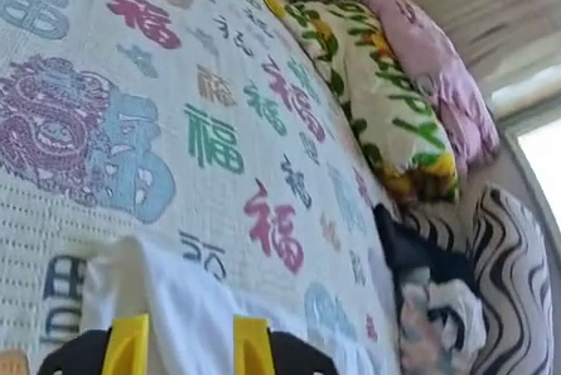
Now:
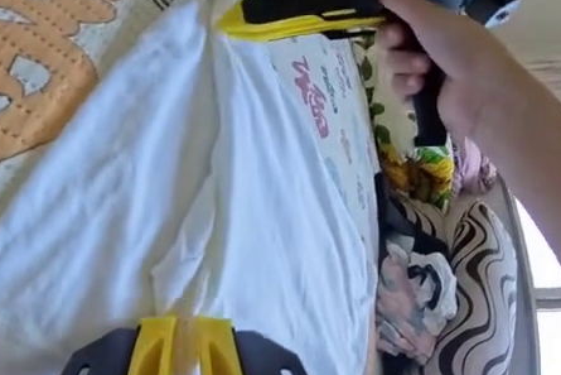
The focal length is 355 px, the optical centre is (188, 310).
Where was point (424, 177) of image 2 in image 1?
[427, 178]
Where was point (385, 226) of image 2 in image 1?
[395, 268]
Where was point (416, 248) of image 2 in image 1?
[433, 277]
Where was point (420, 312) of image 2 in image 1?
[448, 355]
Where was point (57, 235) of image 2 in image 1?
out of view
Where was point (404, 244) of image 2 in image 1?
[419, 279]
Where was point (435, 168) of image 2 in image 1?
[436, 168]
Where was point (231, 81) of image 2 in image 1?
[169, 350]
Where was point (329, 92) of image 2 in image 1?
[297, 188]
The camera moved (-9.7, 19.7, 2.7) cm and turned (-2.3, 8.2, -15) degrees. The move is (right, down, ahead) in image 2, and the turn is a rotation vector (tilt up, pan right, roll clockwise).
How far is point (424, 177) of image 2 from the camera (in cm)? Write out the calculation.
Same point in image 1: (427, 178)
Lens distortion: too large to triangulate
Estimated depth ≈ 105.8 cm
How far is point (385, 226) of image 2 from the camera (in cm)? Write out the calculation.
Same point in image 1: (395, 268)
Lens distortion: too large to triangulate
Estimated depth ≈ 80.8 cm
